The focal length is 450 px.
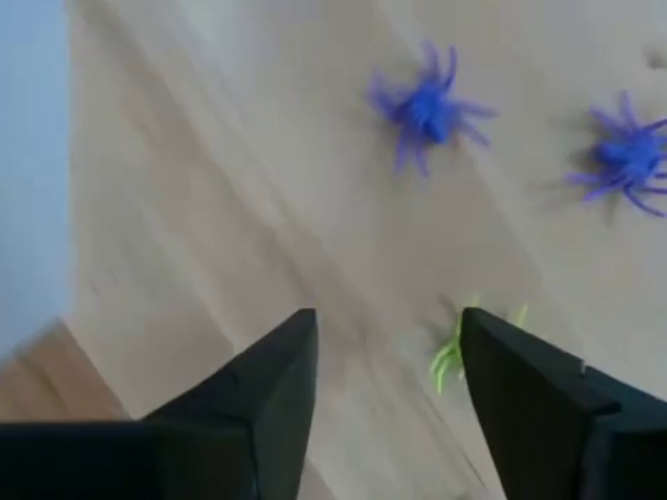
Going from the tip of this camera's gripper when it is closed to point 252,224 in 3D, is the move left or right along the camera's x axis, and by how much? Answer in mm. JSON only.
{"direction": "left", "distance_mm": 40}

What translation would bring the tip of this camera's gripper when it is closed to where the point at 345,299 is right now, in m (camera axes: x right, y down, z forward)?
(-0.012, -0.003, 0.029)

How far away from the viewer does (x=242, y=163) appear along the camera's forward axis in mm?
135

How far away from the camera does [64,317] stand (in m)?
0.149

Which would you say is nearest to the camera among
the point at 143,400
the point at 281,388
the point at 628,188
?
the point at 281,388

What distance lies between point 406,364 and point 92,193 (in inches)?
4.34

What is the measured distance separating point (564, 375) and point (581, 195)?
0.074 metres

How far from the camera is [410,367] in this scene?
138mm

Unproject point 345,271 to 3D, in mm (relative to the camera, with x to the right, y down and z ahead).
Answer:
(4, 6, 136)

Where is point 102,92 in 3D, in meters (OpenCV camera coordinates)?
(-0.069, -0.047, 0.137)

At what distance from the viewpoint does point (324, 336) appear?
0.458 feet

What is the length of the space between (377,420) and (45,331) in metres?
0.112

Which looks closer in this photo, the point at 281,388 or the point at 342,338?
the point at 281,388

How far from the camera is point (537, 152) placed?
124mm

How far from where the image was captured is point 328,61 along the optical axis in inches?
5.02

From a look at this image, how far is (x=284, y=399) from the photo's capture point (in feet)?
0.235

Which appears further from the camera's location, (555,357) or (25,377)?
(25,377)

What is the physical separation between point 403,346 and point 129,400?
0.301 ft

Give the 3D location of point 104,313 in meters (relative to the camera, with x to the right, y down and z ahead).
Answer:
(-0.073, 0.020, 0.147)

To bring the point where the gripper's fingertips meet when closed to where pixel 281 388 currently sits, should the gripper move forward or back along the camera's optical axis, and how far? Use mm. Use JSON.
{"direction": "back", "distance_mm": 38}

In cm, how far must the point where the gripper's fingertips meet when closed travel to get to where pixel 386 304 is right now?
2.7

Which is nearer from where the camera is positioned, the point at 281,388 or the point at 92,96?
the point at 281,388

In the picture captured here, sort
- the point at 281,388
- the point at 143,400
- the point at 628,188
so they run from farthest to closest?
the point at 143,400
the point at 628,188
the point at 281,388

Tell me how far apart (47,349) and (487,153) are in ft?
0.499

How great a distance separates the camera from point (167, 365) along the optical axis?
0.147 metres

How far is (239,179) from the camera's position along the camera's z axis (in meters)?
0.136

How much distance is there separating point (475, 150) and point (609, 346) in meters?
0.070
